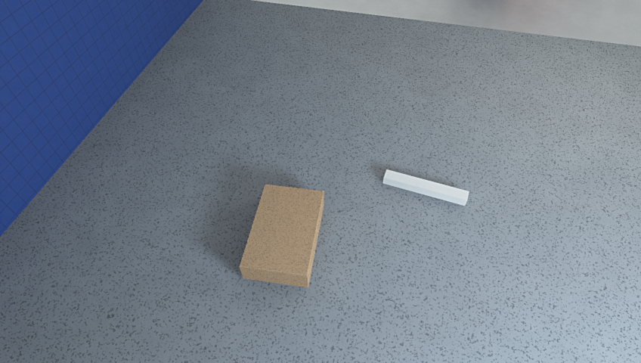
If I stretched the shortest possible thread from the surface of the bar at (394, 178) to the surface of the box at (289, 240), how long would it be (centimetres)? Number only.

11.1

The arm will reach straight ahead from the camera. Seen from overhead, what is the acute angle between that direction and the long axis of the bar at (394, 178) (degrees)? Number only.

68

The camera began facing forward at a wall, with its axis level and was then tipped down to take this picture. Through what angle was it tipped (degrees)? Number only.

51

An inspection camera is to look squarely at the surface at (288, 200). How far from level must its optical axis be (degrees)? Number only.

90

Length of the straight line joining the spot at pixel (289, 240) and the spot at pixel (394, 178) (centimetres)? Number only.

21.8

